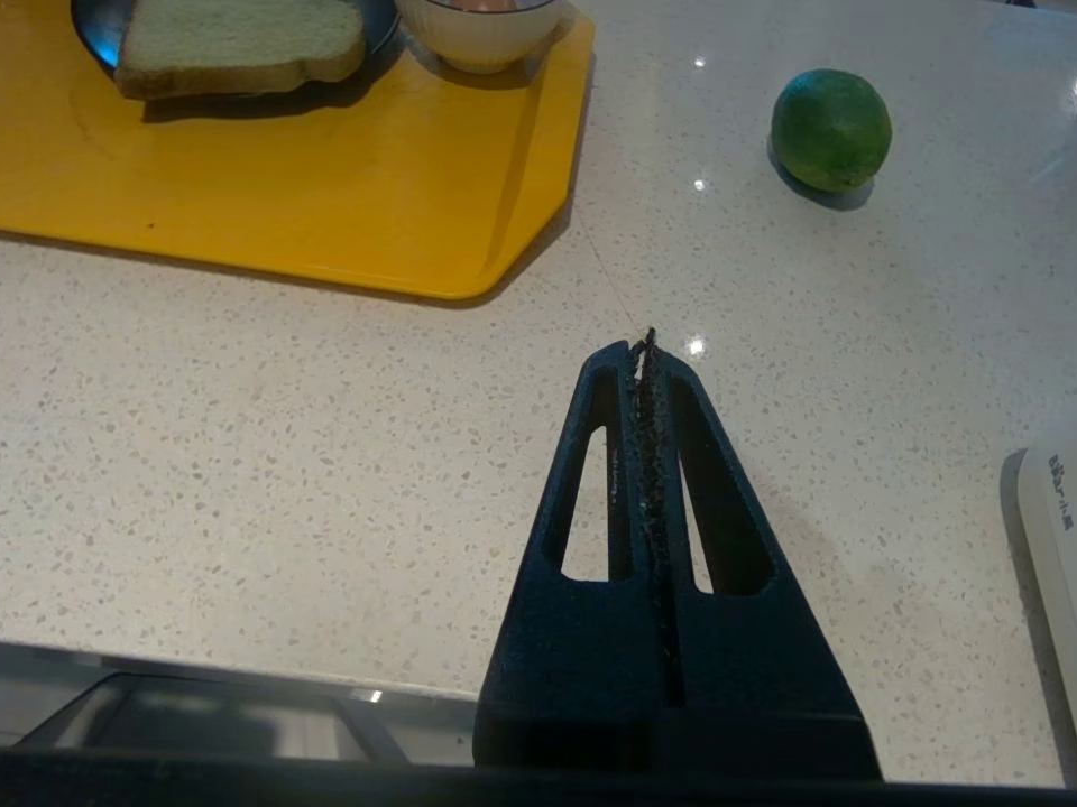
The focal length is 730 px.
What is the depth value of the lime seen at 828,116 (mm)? That's 411 mm.
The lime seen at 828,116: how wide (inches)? I'd say 2.8 in.
